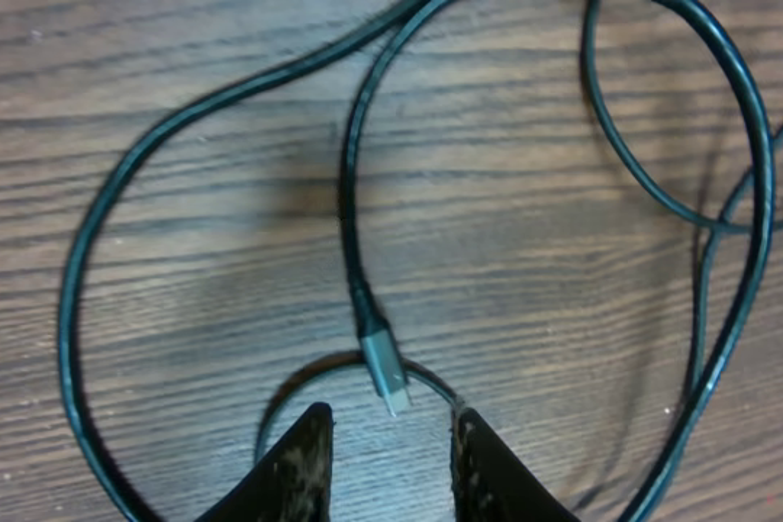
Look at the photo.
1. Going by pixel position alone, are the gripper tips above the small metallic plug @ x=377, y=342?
No.
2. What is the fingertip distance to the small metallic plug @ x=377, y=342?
I estimate 5.3 cm.
